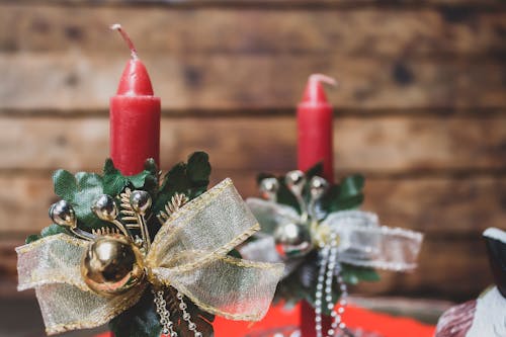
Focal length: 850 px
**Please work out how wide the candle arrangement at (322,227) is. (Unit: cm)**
10.5 centimeters

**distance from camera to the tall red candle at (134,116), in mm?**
397 millimeters

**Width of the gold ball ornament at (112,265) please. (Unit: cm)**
2.7 centimeters

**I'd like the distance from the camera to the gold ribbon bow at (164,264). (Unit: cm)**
38.4 centimeters

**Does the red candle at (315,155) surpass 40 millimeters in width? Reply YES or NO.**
NO

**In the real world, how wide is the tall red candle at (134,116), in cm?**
2.3 centimeters

